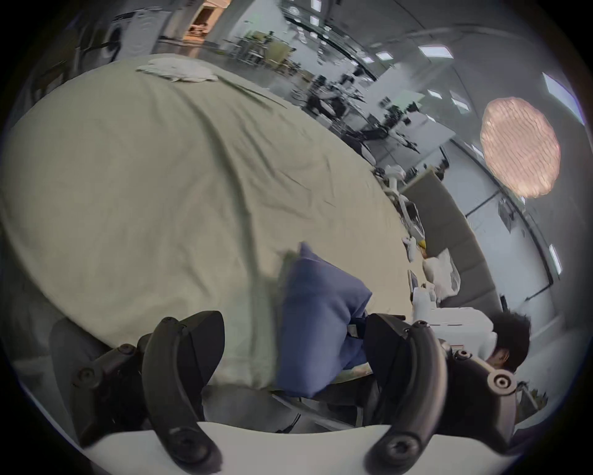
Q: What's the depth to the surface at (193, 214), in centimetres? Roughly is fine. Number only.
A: 20
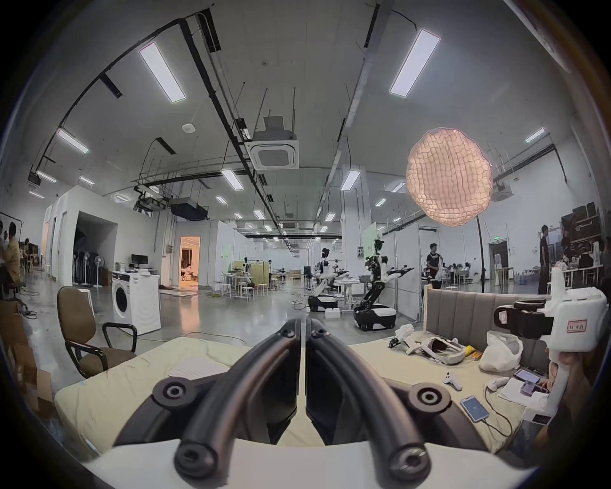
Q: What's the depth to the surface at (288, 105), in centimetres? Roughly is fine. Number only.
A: 390
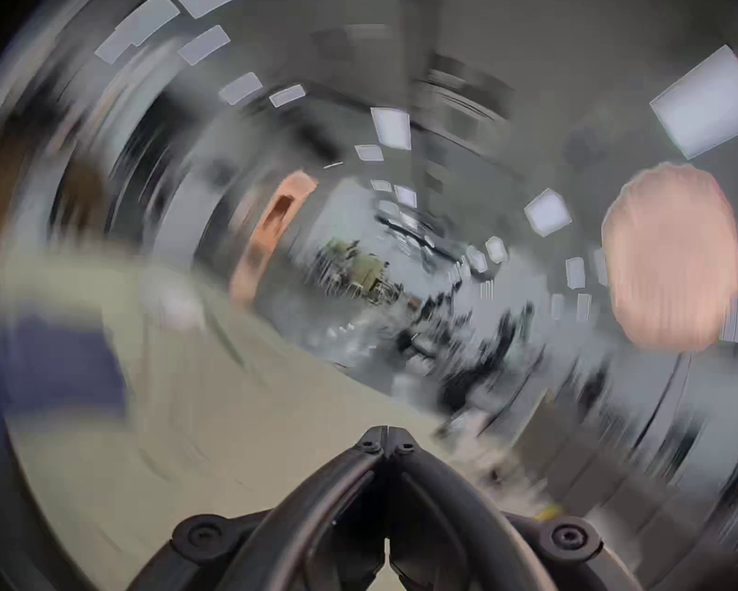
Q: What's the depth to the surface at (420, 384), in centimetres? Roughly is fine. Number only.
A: 315
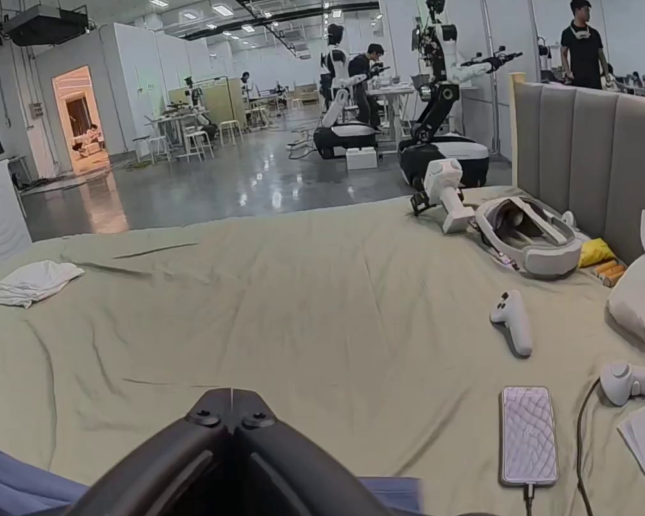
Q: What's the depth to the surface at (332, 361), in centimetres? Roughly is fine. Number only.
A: 56
